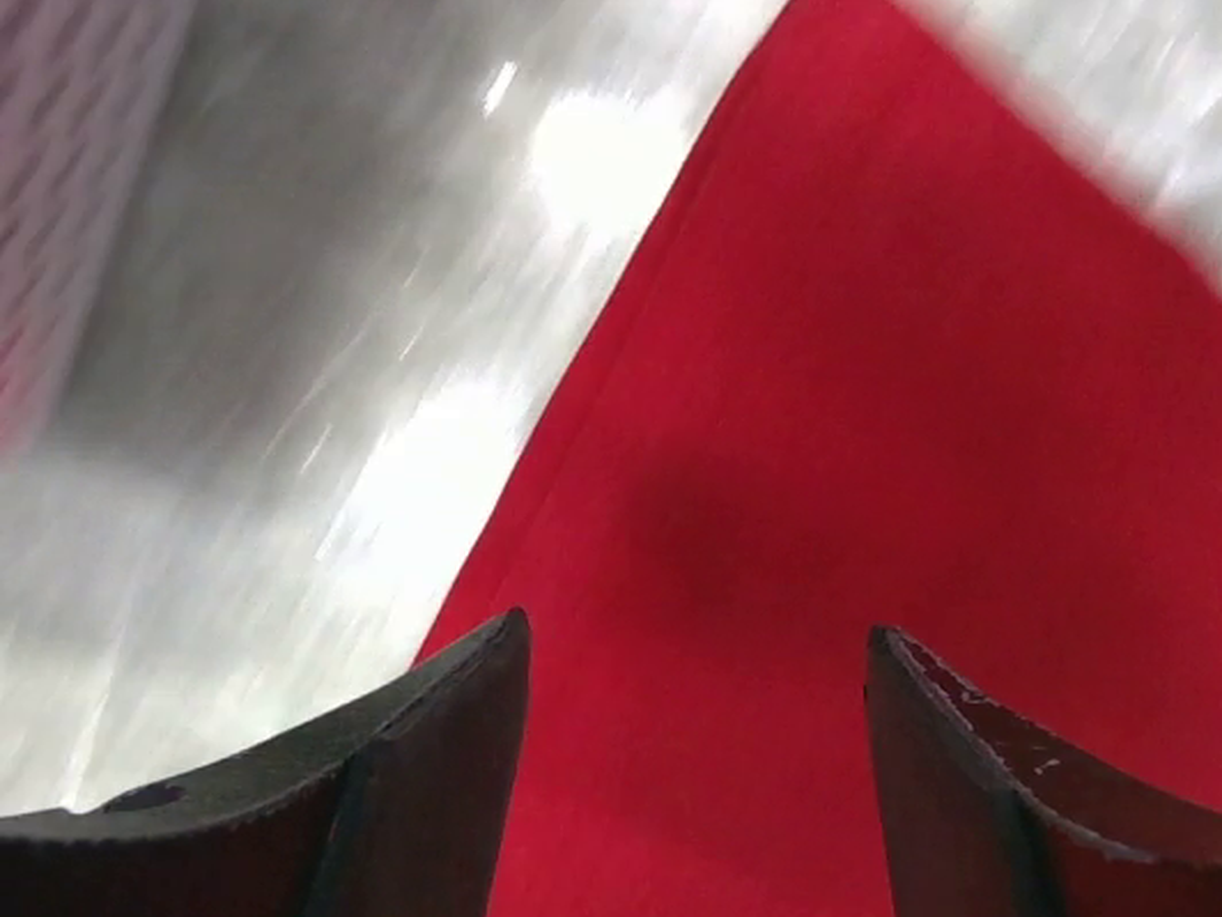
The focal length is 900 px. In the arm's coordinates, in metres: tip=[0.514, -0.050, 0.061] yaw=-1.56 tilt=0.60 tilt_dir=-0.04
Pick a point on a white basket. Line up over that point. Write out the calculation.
White basket: at (88, 44)
Where the gripper would land: (699, 565)
Gap right in the image ≈ -0.099 m
Gap up in the image ≈ 0.094 m
Image right, in the arm's axes = (cos(yaw), sin(yaw)) = (cos(-1.56), sin(-1.56)) = (0.011, -1.000)
Image up, in the arm's axes = (-sin(yaw), cos(yaw)) = (1.000, 0.011)
Move = gap right × image right + gap up × image up = -0.099 × (0.011, -1.000) + 0.094 × (1.000, 0.011) = (0.093, 0.100) m
New position = tip + move = (0.514, -0.050) + (0.093, 0.100) = (0.607, 0.050) m
Length of the move = √(0.093² + 0.100²) = 0.137 m
Lined up before moving (within 0.02 m)? 0.137 ≥ 0.02, so no
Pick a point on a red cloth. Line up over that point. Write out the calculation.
Red cloth: at (896, 378)
Where the gripper would land: (699, 565)
Gap right in the image ≈ 0.038 m
Gap up in the image ≈ 0.040 m
Image right, in the arm's axes = (cos(yaw), sin(yaw)) = (cos(-1.56), sin(-1.56)) = (0.011, -1.000)
Image up, in the arm's axes = (-sin(yaw), cos(yaw)) = (1.000, 0.011)
Move = gap right × image right + gap up × image up = 0.038 × (0.011, -1.000) + 0.040 × (1.000, 0.011) = (0.040, -0.038) m
New position = tip + move = (0.514, -0.050) + (0.040, -0.038) = (0.554, -0.088) m
Length of the move = √(0.040² + (-0.038)²) = 0.055 m
Lined up before moving (within 0.02 m)? 0.055 ≥ 0.02, so no
